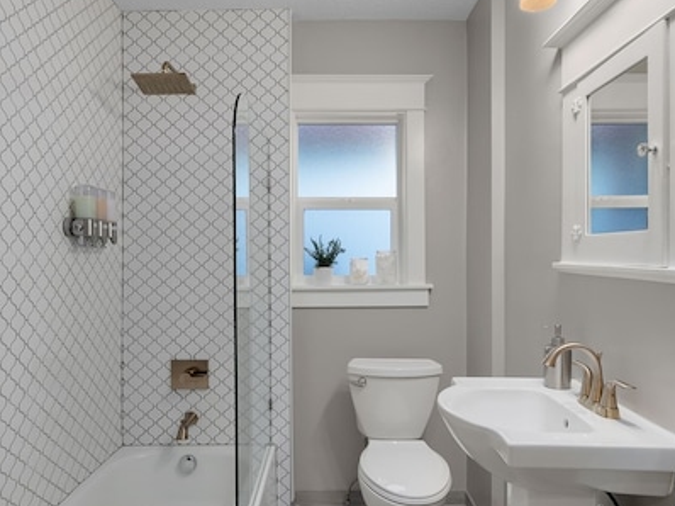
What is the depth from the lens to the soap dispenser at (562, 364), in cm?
151.2
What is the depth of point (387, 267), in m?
2.617
